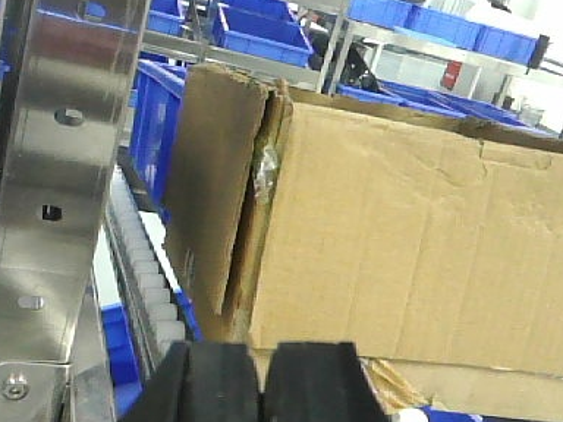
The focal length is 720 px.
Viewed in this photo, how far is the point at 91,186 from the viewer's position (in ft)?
1.195

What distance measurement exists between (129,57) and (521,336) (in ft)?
1.082

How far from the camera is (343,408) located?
9.5 centimetres

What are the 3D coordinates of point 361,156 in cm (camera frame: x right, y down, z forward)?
(4.7, -3.2, 42.7)

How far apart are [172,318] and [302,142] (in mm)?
214

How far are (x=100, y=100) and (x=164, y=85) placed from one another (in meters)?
0.587

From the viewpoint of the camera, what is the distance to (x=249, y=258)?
0.428 metres

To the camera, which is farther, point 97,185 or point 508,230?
point 508,230

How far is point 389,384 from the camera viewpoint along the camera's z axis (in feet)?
1.575

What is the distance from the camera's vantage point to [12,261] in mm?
358

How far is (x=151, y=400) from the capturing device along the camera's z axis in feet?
0.313

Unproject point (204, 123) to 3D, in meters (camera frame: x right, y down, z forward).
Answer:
(-0.055, -0.062, 0.510)

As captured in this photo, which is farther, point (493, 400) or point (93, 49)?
point (493, 400)

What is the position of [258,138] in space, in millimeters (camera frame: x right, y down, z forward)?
(-13, -43, 423)

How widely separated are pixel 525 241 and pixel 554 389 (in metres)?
0.121

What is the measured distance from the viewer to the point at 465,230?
18.45 inches

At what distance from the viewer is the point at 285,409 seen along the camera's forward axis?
0.094m

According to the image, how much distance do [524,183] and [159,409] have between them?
0.422 m

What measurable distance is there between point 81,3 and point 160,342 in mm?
261

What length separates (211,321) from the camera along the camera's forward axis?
45.0 cm

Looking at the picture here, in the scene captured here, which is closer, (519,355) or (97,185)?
(97,185)
